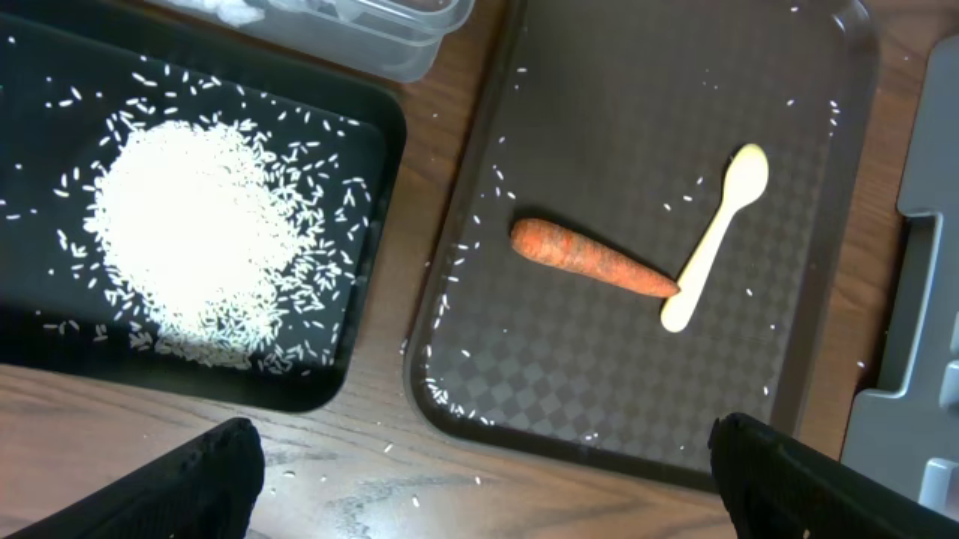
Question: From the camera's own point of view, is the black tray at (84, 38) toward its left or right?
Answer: Left

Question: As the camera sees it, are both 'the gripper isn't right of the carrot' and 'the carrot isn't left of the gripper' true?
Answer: Yes

